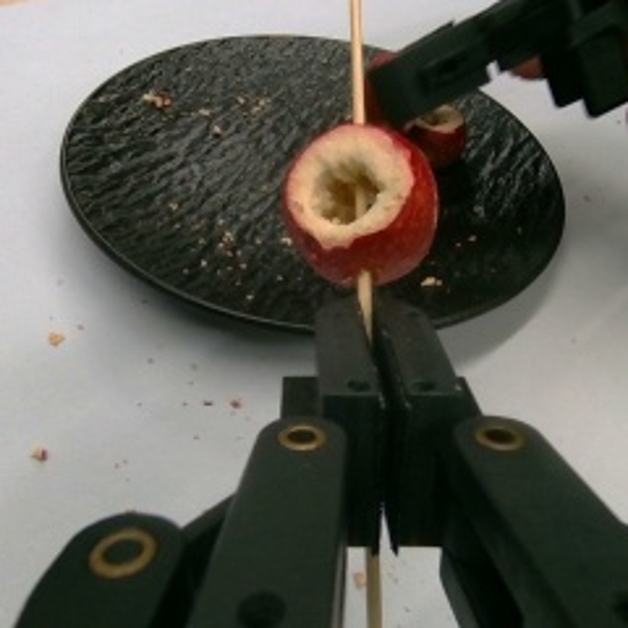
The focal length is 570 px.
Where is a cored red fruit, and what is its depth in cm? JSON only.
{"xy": [365, 158], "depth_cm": 9.6}
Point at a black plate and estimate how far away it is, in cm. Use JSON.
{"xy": [176, 163], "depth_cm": 23.8}
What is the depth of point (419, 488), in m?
0.08
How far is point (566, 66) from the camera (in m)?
0.20
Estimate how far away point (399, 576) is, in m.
0.15
